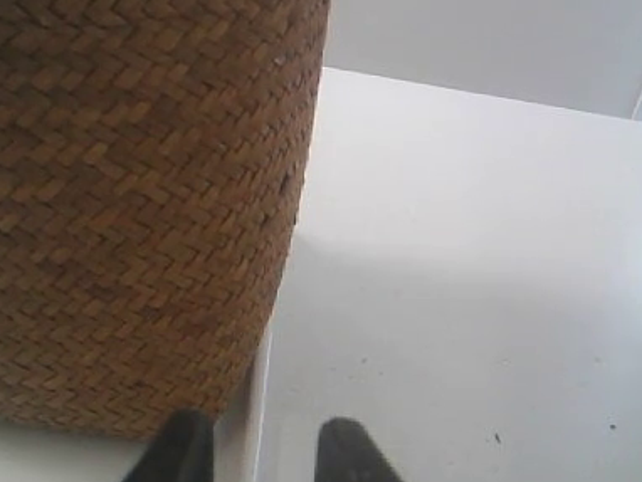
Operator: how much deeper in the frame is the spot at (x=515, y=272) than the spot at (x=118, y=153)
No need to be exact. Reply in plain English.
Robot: The camera's distance to the spot at (x=515, y=272) is greater than its distance to the spot at (x=118, y=153) by 10 in.
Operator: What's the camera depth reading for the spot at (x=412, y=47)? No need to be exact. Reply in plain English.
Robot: The distance between the lens and the spot at (x=412, y=47) is 42 in.
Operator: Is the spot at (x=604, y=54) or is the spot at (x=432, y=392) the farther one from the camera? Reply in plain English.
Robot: Of the spot at (x=604, y=54) and the spot at (x=432, y=392), the one sitting further away is the spot at (x=604, y=54).
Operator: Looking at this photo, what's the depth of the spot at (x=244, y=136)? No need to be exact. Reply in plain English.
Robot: The spot at (x=244, y=136) has a depth from the camera of 10 in.
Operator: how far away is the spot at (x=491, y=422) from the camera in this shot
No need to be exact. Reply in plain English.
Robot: Measured from the camera, the spot at (x=491, y=422) is 15 in away.
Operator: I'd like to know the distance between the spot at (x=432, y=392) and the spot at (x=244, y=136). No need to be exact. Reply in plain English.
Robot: From the spot at (x=432, y=392) to the spot at (x=244, y=136) it is 7 in.
